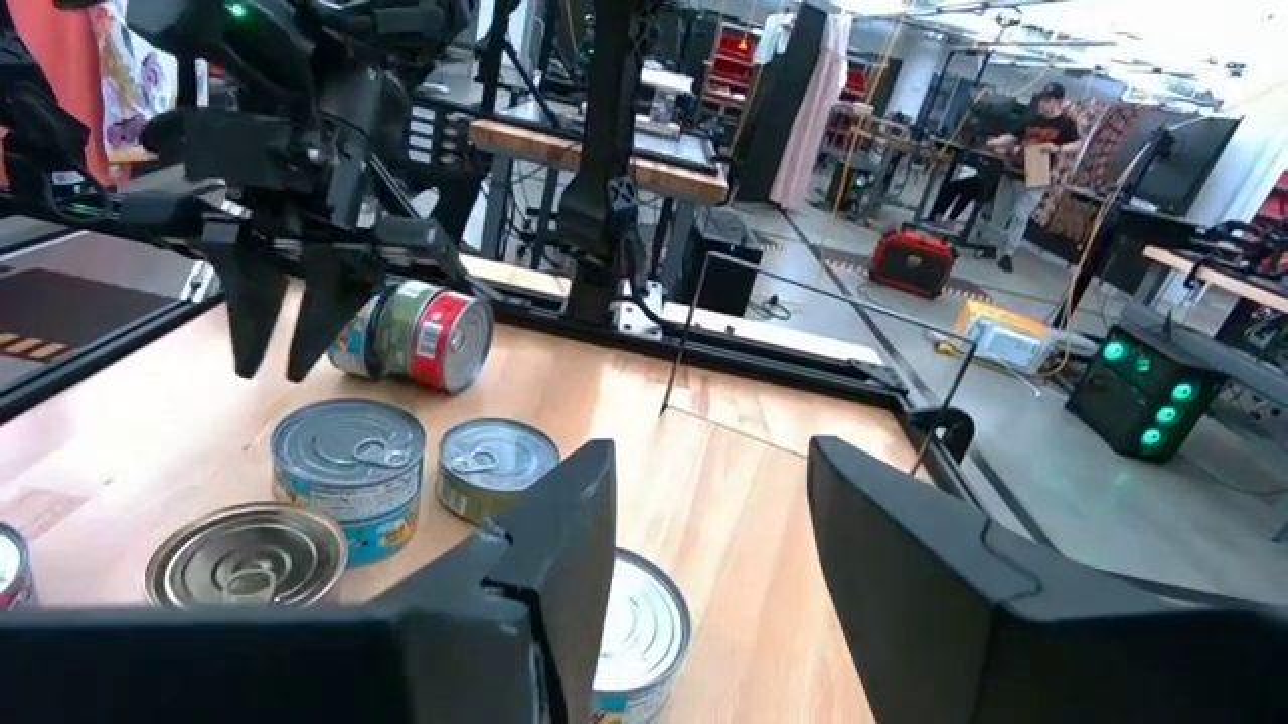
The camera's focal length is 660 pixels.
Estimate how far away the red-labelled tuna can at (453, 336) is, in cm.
58.0
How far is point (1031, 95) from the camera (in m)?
4.53
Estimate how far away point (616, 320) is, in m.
0.78
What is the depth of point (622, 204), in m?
0.67
